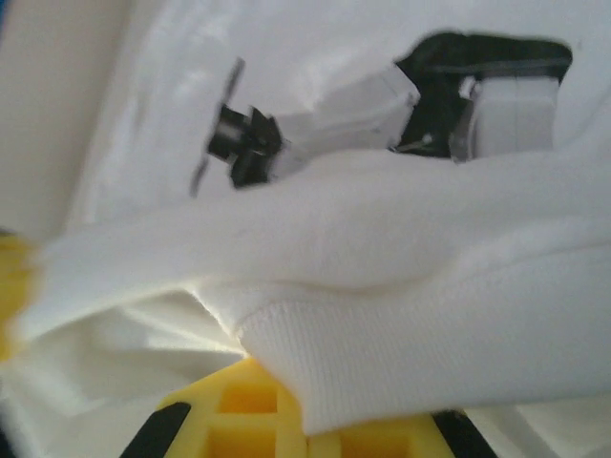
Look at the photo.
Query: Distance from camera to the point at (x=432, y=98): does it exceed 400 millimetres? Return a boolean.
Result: False
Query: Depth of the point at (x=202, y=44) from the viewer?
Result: Around 357 millimetres.
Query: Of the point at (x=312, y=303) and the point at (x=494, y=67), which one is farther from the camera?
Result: The point at (x=494, y=67) is more distant.
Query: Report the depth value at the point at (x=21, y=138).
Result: The point at (x=21, y=138) sits about 538 millimetres away.
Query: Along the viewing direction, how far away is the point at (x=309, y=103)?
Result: Around 234 millimetres.
